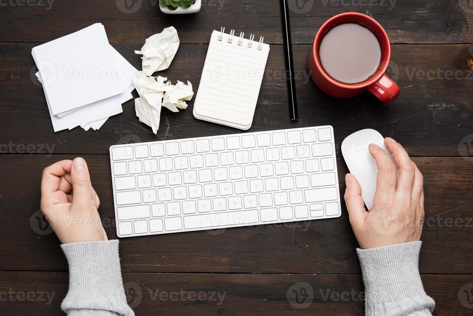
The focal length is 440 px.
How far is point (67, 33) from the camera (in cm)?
57.5
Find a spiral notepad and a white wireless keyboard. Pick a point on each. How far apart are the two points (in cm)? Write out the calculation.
Spiral notepad: pixel (231, 79), depth ≈ 55.9 cm
White wireless keyboard: pixel (225, 181), depth ≈ 55.0 cm
Gap across the image ≈ 12.8 cm
Depth gap = 55.9 - 55.0 = 0.9 cm
Total distance = sqrt(gap across the image^2 + depth gap^2) = sqrt(12.8^2 + 0.9^2) = 12.8 cm
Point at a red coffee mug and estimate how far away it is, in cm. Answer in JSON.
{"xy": [369, 84], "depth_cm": 50.0}
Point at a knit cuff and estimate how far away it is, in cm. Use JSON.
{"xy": [391, 272], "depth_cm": 53.0}
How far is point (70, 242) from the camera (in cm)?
53.6
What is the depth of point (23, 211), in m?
0.563
